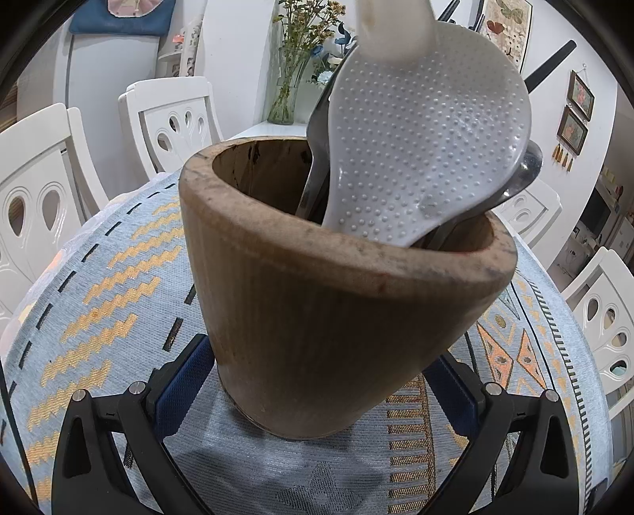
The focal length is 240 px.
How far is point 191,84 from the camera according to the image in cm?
40.8

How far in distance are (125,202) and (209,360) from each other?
0.25m

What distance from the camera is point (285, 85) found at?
2.113ft

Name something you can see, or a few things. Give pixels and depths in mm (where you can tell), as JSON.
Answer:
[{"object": "table", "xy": [99, 285]}, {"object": "white dotted rice paddle", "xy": [428, 150], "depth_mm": 57}, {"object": "wooden holder", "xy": [337, 317], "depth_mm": 35}]

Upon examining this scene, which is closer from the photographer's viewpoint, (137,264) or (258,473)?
(258,473)

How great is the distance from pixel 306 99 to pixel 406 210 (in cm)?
85.7

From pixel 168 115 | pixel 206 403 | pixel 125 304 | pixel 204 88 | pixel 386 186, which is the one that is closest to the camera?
pixel 386 186

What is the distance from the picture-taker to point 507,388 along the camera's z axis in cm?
13.8

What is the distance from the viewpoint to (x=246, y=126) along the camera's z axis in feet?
2.18

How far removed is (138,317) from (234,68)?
764 millimetres

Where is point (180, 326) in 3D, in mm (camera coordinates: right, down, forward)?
(-90, 40, 144)

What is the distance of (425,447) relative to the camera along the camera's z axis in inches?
4.07

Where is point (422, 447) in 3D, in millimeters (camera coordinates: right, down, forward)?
(64, 106, 104)

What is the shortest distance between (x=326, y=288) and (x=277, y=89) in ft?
2.85

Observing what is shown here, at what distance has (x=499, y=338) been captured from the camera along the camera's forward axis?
179 mm

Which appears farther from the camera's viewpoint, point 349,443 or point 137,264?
point 137,264

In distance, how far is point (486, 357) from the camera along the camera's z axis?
160mm

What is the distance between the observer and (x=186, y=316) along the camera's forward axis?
0.15 meters
